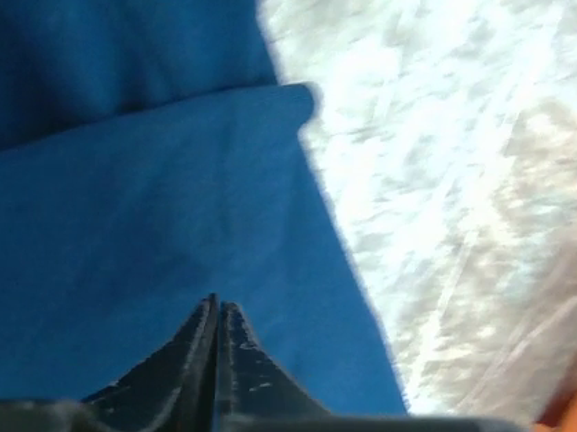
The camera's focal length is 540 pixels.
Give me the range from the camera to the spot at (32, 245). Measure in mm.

135 millimetres

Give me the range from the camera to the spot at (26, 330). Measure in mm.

143 millimetres

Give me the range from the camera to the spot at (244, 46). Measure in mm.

157 millimetres

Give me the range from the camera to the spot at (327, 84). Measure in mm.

187 millimetres

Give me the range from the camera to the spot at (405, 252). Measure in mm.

263 millimetres

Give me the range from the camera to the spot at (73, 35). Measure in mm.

124 millimetres

